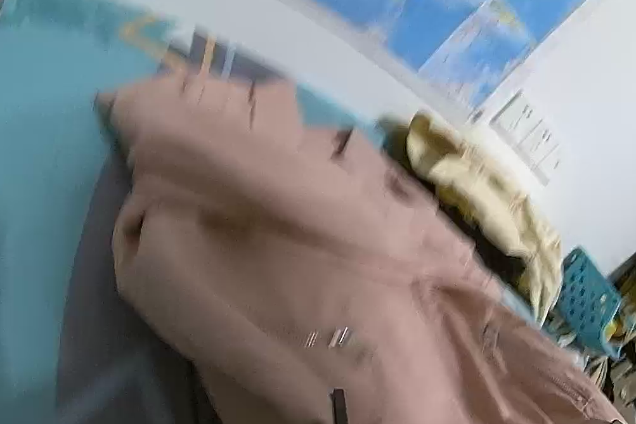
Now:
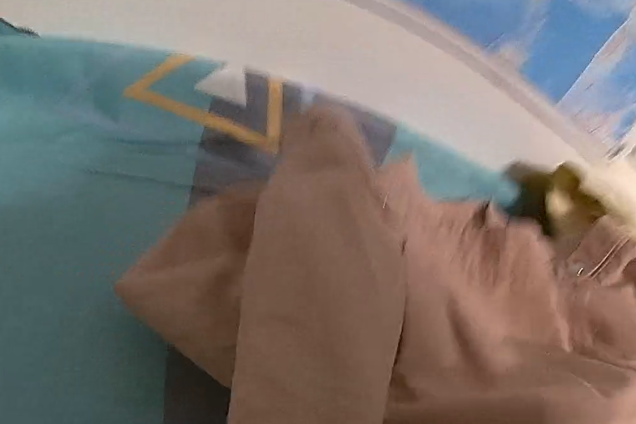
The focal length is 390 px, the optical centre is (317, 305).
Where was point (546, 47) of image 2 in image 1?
[405, 28]
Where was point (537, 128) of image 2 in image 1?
[401, 90]
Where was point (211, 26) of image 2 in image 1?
[179, 0]
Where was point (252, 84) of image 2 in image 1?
[197, 39]
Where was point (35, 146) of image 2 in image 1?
[58, 46]
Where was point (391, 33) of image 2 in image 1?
[291, 15]
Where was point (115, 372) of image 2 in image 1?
[94, 122]
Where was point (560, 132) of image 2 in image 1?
[422, 95]
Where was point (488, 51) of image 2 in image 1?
[360, 30]
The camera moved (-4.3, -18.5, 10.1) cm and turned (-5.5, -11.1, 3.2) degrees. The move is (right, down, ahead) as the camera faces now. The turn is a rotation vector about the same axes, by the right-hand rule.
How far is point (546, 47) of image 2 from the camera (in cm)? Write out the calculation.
Match in image 1: (405, 28)
Lens distortion: too large to triangulate
Estimated depth ≈ 26.6 cm
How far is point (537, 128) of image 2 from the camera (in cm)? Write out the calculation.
Match in image 1: (401, 90)
Lens distortion: too large to triangulate
Estimated depth ≈ 35.0 cm
